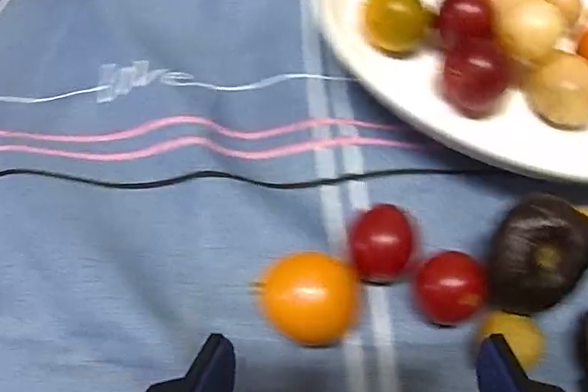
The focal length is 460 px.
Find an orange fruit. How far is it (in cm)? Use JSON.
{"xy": [310, 299], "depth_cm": 16.4}
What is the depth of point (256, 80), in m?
0.251
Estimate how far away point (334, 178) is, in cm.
21.9
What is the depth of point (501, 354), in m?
0.105
